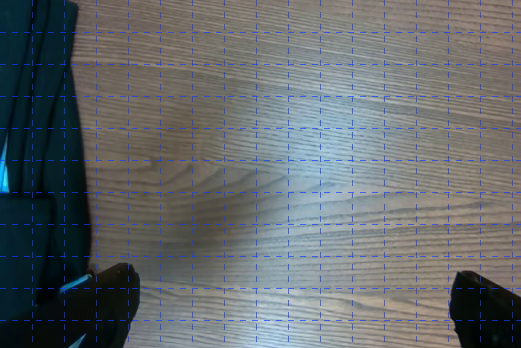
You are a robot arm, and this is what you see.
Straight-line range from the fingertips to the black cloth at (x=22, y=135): 31.5 cm.
